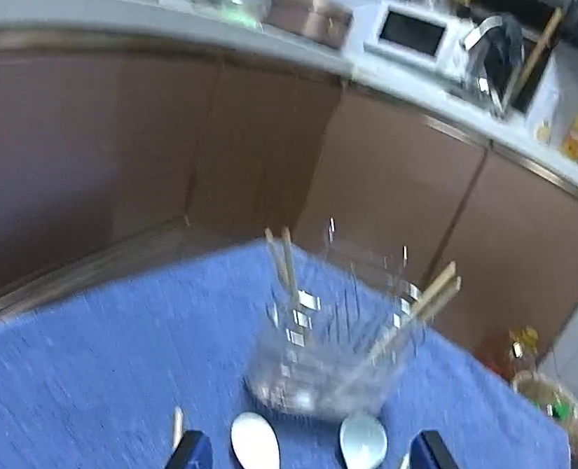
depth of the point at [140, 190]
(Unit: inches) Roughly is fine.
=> 26in
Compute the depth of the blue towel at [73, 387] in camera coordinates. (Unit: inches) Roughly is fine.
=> 13in
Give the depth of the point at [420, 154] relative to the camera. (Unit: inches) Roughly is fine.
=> 46in
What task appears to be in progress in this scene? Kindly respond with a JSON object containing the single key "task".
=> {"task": "sorting utensils into a holder"}
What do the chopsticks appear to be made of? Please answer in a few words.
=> Wood or bamboo.
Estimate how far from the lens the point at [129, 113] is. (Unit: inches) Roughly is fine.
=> 22in
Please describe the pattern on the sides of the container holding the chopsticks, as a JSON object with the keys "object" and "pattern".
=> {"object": "container holding the chopsticks", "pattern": "open wire grid"}
